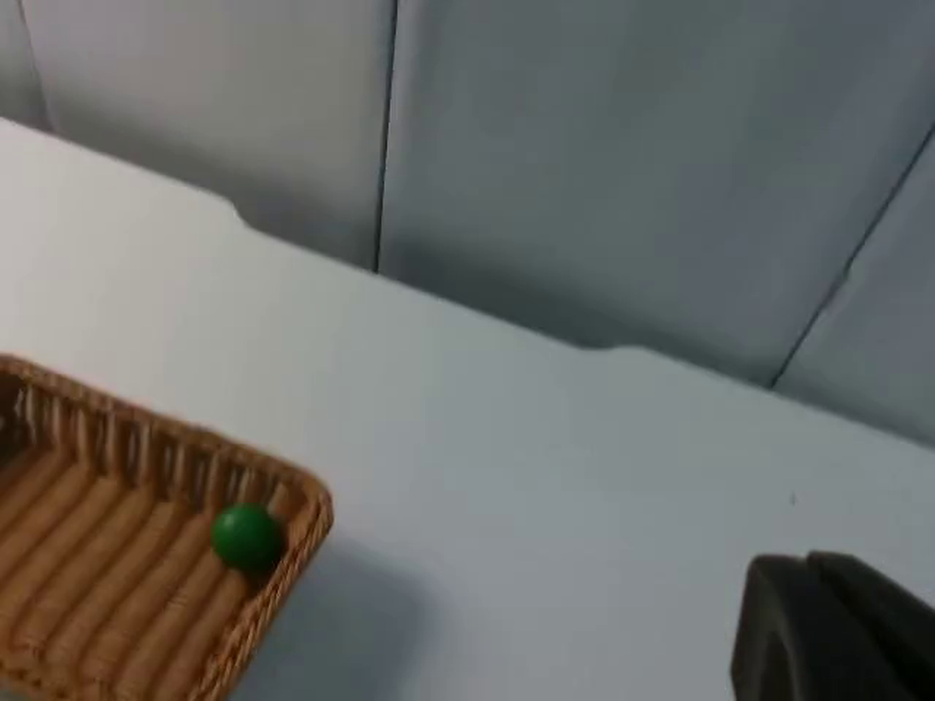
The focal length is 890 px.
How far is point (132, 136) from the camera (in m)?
0.93
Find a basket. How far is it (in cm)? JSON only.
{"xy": [162, 427], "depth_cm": 59.3}
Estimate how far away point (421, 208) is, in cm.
84.2
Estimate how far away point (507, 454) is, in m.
0.71
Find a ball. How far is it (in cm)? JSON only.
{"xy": [246, 536], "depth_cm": 57.1}
